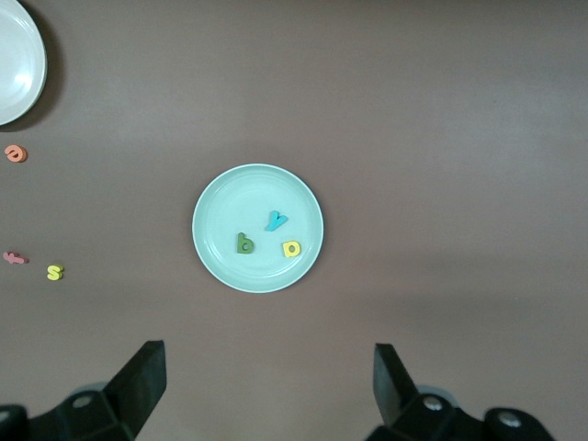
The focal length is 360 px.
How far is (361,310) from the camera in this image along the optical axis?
0.582 meters

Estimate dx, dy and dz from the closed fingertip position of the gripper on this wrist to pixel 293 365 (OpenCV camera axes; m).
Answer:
(0.006, 0.182, 0.434)

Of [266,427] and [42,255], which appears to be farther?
[266,427]

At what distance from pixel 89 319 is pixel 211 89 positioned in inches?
16.79

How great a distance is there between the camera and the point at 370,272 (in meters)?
0.573

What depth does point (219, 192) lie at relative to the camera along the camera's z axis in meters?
0.543

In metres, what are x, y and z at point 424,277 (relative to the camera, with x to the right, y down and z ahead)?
(0.208, 0.090, 0.573)

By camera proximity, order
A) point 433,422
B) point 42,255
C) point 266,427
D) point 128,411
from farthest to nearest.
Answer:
point 266,427, point 42,255, point 128,411, point 433,422

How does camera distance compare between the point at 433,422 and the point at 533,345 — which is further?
the point at 533,345

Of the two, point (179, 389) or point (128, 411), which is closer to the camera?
point (128, 411)

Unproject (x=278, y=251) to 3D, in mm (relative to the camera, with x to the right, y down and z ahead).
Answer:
(-28, 46, 564)

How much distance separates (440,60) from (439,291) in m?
0.358

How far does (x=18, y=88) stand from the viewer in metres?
0.522

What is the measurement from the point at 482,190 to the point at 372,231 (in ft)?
0.598

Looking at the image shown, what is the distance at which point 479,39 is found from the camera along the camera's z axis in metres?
0.519

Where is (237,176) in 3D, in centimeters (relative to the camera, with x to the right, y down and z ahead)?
(-8.9, -6.8, 53.7)

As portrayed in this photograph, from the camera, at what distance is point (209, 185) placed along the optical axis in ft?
1.721

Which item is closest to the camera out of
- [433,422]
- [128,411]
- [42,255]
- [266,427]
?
[433,422]

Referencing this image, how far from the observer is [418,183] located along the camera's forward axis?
55.1cm

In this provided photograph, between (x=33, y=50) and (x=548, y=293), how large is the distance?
876 millimetres

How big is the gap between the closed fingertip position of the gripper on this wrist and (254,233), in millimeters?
402

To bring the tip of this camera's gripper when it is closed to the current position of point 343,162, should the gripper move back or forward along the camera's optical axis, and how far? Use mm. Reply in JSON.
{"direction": "forward", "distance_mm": 384}

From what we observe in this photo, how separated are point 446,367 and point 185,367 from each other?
1.453 feet

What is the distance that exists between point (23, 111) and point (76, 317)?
1.087ft

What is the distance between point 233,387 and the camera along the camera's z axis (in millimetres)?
605

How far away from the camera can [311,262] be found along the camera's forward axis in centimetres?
54.6

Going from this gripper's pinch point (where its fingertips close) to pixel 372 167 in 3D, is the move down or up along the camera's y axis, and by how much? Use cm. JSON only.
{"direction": "up", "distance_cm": 14.3}
